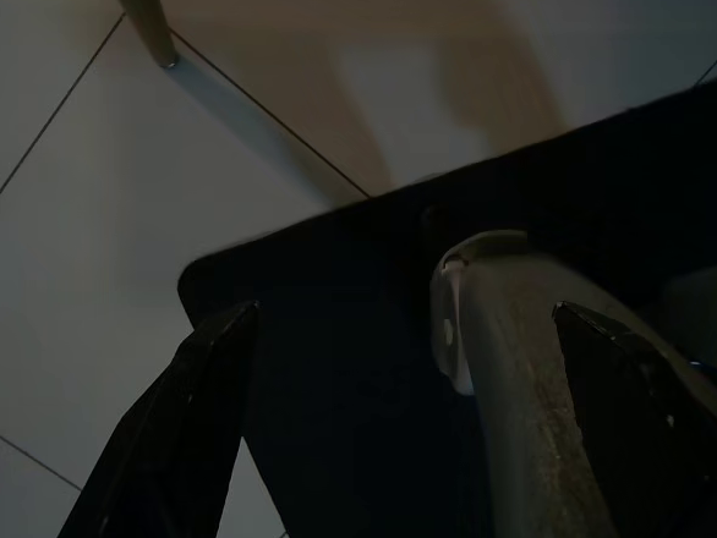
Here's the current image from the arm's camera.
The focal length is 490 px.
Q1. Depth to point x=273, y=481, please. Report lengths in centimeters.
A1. 65.7 centimeters

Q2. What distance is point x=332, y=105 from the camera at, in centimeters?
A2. 56.1 centimeters

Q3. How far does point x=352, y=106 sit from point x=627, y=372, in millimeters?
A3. 525 millimeters

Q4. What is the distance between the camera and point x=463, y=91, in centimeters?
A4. 56.4 centimeters

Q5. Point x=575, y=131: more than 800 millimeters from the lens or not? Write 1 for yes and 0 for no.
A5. 0

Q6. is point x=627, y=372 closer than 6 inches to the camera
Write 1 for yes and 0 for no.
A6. 1

